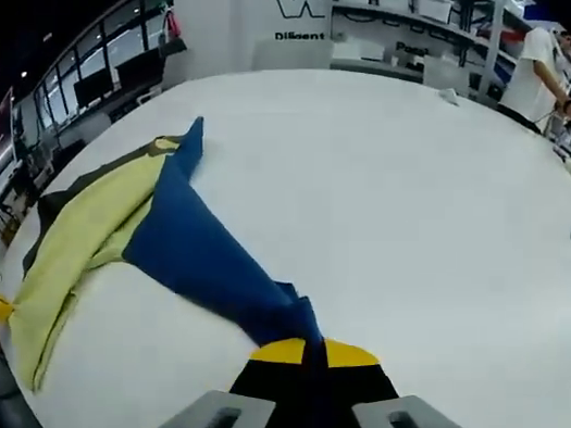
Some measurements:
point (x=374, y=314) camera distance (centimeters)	14
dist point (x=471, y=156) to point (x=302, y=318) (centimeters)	33
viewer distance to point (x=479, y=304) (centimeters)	11
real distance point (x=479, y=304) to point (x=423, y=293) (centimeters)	5
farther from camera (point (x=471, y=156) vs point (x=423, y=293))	point (x=471, y=156)
